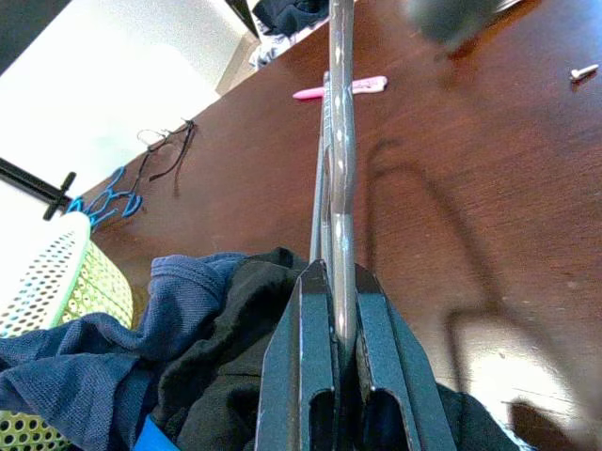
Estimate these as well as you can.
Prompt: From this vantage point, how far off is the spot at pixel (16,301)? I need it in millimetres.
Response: Roughly 329 mm.

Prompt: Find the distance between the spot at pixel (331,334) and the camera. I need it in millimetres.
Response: Its depth is about 76 mm.

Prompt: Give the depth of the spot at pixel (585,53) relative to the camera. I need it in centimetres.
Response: The camera is 22.6 cm from the spot at pixel (585,53).

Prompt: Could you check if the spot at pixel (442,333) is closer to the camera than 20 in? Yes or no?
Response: yes

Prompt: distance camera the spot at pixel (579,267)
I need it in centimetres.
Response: That's 17.0 cm.

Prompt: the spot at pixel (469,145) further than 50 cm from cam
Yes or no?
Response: no

